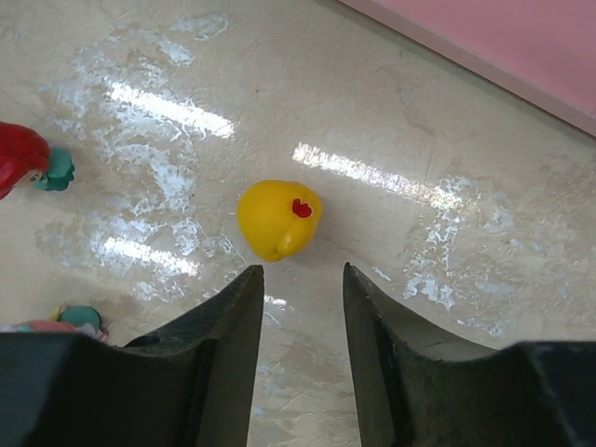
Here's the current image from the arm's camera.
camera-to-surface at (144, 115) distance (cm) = 21
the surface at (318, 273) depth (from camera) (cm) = 21
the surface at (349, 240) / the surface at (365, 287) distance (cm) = 9
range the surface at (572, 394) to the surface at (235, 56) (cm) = 21
